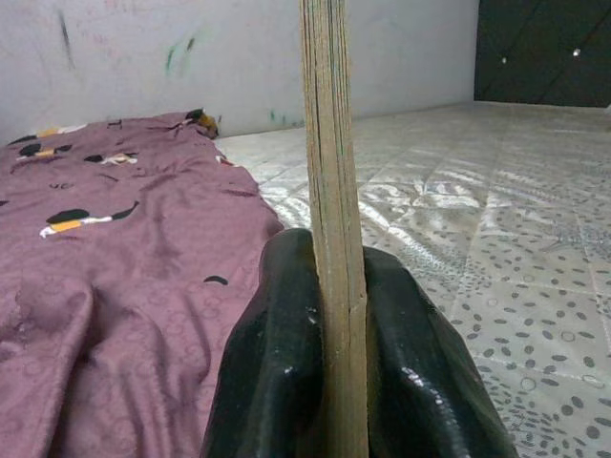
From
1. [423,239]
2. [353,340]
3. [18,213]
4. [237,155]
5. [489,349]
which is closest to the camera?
[353,340]

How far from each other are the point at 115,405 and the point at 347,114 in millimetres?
173

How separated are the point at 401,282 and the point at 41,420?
0.164 meters

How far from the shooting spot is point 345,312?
6.5cm

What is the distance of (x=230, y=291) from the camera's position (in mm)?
290

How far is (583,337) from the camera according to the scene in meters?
0.261

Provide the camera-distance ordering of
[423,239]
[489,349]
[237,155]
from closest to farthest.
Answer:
[489,349] → [423,239] → [237,155]

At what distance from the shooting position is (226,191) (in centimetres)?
61.6

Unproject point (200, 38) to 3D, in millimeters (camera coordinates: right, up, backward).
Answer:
(-348, 614, -1251)

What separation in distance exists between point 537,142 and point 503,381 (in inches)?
30.23

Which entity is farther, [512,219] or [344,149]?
[512,219]

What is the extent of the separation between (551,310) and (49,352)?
330 mm

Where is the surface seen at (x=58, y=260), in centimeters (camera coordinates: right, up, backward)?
(-26.9, -3.5, -41.8)

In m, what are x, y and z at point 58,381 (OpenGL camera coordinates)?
(-0.112, -0.069, -0.175)

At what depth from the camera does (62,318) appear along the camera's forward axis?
0.725 feet

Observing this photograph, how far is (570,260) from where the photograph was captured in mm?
356

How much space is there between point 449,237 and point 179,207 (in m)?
0.360

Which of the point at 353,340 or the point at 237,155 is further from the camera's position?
the point at 237,155

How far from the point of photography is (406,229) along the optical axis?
0.460 metres

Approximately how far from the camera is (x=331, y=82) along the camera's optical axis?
0.072 metres

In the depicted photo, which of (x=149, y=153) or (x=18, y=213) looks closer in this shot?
(x=18, y=213)

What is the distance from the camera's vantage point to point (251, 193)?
1.993 ft

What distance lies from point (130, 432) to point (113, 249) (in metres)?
0.301
